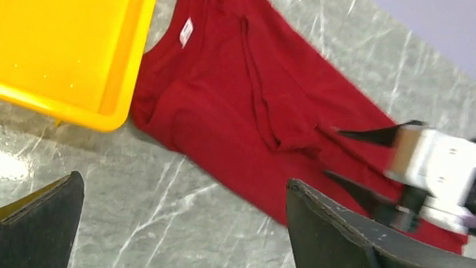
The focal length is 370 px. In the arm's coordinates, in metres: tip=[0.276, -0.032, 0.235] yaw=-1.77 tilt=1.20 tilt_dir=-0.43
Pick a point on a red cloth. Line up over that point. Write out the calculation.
Red cloth: pixel (246, 99)
Spot straight below the gripper: (69, 212)
Gap right in the image ~ 0.195 m
Gap up in the image ~ 0.144 m
Image right, in the arm's axes = (cos(yaw), sin(yaw)) = (cos(-1.77), sin(-1.77)) = (-0.198, -0.980)
Image up, in the arm's axes = (-sin(yaw), cos(yaw)) = (0.980, -0.198)
Move = gap right * image right + gap up * image up = 0.195 * (-0.198, -0.980) + 0.144 * (0.980, -0.198) = (0.103, -0.220) m
Goal = tip + move = (0.276, -0.032) + (0.103, -0.220) = (0.379, -0.252) m
Length of the move = sqrt(0.103**2 + (-0.220)**2) = 0.243 m
Lined up before the move (within 0.02 m)? 0.243 >= 0.02, so no
